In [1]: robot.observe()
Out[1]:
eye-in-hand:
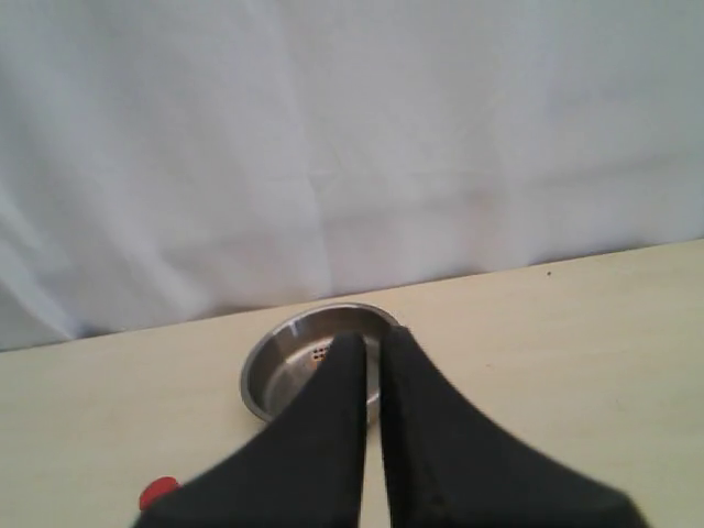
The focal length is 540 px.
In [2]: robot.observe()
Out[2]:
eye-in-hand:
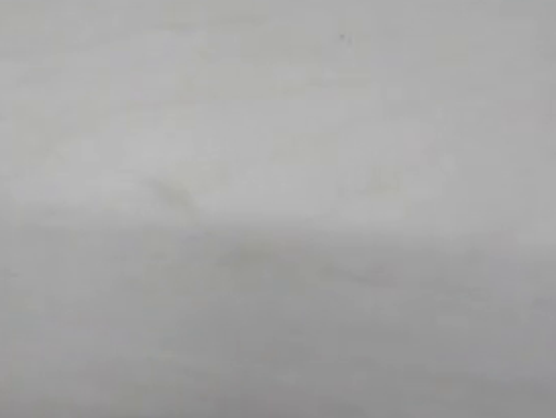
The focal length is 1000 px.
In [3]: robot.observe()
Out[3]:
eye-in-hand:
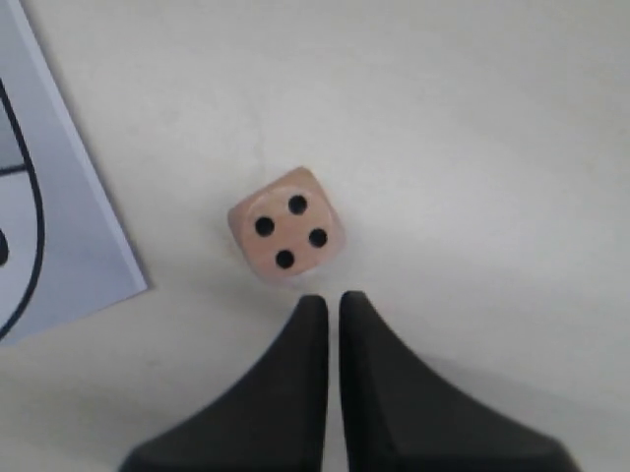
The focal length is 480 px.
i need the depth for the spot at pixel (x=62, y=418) Roughly 7 inches.
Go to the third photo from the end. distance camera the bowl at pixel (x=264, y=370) Looks like 24 inches.
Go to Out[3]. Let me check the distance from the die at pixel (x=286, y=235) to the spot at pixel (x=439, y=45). Straight line: 3 inches.
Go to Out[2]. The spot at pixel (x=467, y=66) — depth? 9 inches from the camera.
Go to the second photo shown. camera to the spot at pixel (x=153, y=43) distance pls 9 inches, roughly.
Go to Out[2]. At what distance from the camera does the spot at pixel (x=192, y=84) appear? It's about 9 inches away.
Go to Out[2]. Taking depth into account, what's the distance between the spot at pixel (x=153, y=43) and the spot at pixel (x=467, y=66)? It's about 3 inches.
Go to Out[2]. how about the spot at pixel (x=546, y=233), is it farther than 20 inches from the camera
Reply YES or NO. NO
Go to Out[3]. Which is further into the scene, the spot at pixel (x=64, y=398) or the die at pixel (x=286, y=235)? The spot at pixel (x=64, y=398), it's more distant.
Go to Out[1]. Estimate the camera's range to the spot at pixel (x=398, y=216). 26 inches from the camera.
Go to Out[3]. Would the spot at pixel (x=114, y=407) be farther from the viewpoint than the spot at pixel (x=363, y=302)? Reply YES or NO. YES
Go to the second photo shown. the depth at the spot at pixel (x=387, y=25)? Somewhere near 9 inches.
